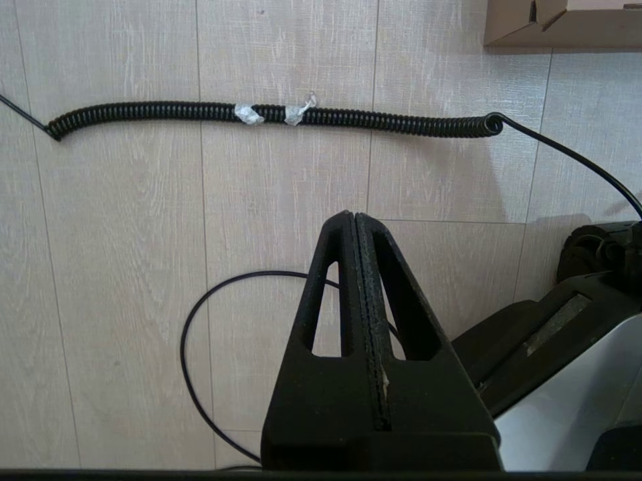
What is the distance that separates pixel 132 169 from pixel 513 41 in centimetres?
46.2

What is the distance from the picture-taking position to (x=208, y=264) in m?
0.570

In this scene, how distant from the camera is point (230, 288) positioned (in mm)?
580

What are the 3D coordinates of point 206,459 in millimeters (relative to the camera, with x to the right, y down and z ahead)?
(-176, 336, 658)

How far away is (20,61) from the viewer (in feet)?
1.630

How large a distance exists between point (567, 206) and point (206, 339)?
0.503m

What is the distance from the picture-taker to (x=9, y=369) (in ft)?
2.010

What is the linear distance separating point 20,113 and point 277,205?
1.049ft

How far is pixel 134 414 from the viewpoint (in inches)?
25.07

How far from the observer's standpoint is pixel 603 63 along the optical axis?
0.509 metres

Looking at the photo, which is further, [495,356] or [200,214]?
[200,214]

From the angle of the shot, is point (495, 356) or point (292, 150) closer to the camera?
point (495, 356)

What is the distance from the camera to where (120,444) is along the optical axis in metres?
0.653

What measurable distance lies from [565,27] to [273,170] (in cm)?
33.2

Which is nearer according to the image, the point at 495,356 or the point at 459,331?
the point at 495,356

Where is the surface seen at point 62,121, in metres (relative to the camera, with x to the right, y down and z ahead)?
(-0.301, -0.139, 0.504)

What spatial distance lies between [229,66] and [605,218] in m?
0.500

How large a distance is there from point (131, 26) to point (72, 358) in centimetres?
44.7

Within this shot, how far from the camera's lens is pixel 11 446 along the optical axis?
2.151 feet

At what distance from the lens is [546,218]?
1.826 feet

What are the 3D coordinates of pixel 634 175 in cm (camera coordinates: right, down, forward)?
(38.6, -8.0, 54.3)
